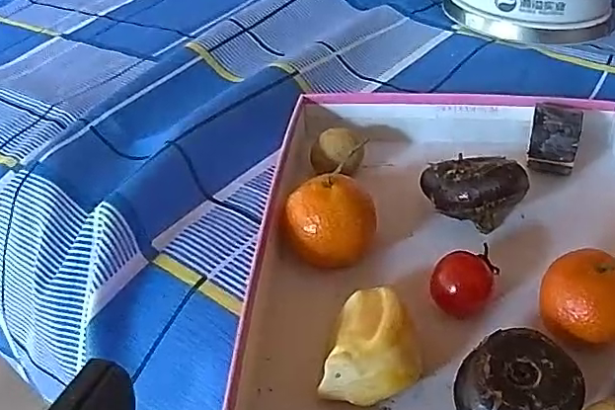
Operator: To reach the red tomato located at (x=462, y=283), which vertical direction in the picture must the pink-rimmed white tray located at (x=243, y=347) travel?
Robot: up
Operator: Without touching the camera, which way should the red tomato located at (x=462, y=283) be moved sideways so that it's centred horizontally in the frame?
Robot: left
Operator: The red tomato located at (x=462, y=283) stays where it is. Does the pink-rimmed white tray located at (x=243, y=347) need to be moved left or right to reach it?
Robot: right
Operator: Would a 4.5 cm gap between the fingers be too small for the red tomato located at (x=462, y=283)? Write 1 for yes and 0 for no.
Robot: 0
